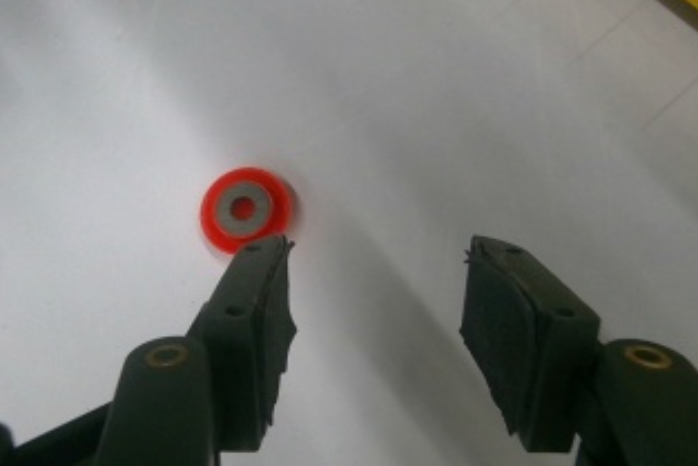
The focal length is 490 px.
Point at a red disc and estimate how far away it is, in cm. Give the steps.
Location: (248, 199)
Edge pixels: (201, 224), (285, 190)
Span in pixels = √((285 − 201)² + (224 − 190)²) = 91 px
True span ≈ 2.9 cm
Distance = focal length × true span / span in pixels = 490 × 2.9 / 91 = 15.6 cm
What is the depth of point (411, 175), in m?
0.16
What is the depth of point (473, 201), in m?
0.15
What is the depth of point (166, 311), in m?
0.16
